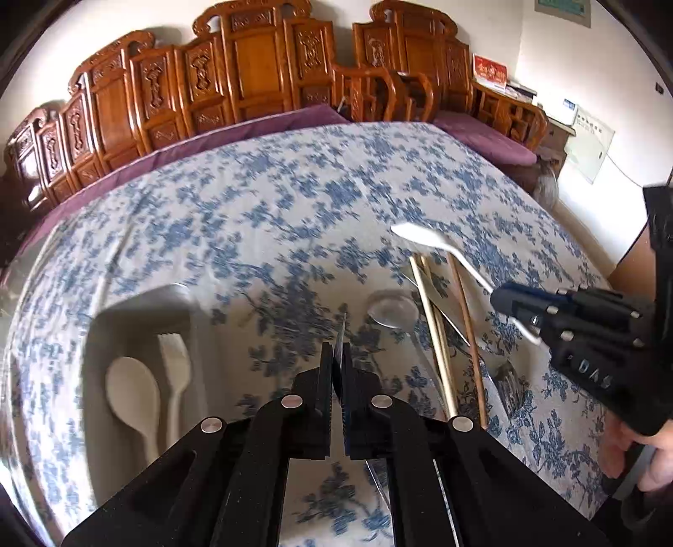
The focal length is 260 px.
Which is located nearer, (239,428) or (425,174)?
(239,428)

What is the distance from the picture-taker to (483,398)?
0.544ft

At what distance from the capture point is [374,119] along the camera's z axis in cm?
69.3

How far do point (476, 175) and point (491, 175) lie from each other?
0.141ft

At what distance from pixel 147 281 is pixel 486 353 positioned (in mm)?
359

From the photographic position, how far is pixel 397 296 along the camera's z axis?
0.758 ft

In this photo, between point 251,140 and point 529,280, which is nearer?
point 529,280

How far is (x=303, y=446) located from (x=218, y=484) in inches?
1.09

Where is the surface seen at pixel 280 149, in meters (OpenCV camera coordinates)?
(-0.103, -0.255, 0.425)

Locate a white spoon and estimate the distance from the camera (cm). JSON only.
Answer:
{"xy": [135, 396], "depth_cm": 14.3}

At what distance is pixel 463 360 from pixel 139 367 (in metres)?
0.27

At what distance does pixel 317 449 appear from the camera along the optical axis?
0.213ft

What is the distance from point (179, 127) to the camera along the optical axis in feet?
2.66

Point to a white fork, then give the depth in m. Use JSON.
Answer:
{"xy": [177, 366], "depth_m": 0.174}

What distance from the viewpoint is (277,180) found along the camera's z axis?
13.87 inches

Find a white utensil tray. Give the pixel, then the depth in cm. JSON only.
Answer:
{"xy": [139, 307], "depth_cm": 17.2}

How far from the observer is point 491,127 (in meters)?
0.98

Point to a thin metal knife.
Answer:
(341,334)

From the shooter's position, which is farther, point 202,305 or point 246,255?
point 246,255

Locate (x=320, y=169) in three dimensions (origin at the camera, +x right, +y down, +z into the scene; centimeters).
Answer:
(-2.4, -18.1, 37.1)

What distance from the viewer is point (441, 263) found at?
25.6 cm

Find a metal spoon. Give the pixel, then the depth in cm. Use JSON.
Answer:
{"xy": [393, 312], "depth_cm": 22.1}
